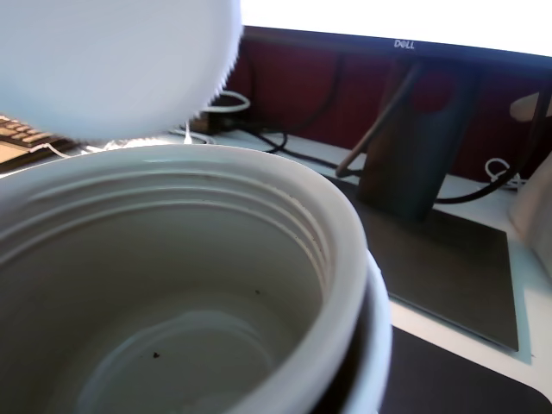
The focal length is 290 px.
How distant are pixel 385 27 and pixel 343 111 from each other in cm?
30.3

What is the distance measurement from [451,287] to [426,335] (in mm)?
55

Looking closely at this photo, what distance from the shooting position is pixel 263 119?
57.3cm

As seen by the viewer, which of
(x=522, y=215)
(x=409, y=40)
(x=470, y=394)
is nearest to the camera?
(x=470, y=394)

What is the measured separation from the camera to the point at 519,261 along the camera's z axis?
10.31 inches

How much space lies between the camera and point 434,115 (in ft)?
0.819

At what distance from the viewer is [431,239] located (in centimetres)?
27.3

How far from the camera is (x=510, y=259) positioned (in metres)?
0.265

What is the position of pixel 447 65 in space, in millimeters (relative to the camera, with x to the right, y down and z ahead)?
(111, -98, 186)

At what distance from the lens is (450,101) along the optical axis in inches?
9.56

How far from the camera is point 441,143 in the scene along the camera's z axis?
258mm

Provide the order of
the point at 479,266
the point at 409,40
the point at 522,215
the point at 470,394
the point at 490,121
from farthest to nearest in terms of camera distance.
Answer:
1. the point at 490,121
2. the point at 522,215
3. the point at 479,266
4. the point at 409,40
5. the point at 470,394

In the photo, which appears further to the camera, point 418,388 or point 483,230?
point 483,230

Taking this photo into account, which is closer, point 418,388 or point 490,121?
point 418,388

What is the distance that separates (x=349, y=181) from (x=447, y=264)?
0.166m

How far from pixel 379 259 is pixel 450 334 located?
0.074 meters

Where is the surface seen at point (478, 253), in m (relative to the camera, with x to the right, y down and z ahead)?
(0.182, 0.036, 0.259)

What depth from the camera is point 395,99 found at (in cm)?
22.5

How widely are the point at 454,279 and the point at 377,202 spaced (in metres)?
0.107

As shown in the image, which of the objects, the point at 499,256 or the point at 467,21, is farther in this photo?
the point at 499,256

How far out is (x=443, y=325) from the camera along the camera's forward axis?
190 millimetres

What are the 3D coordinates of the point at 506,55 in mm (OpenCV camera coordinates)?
(133, -93, 163)

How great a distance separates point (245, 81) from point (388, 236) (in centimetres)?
44.0
